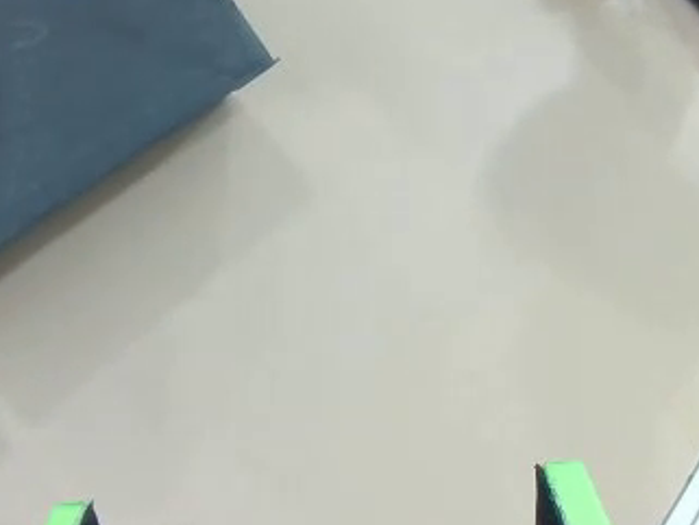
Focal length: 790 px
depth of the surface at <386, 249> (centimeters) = 48
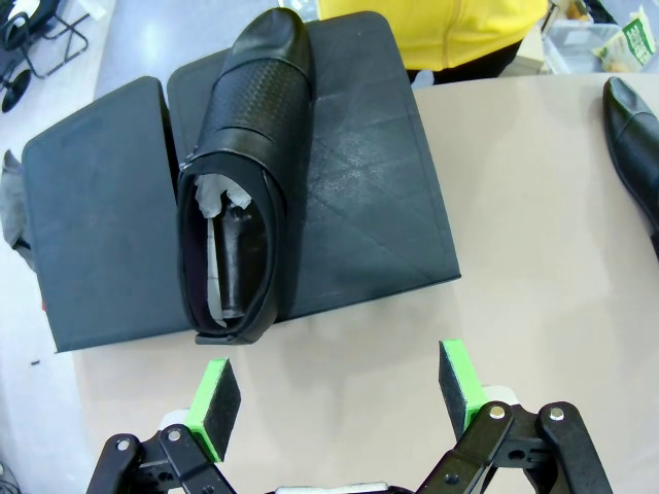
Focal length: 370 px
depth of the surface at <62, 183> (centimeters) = 32
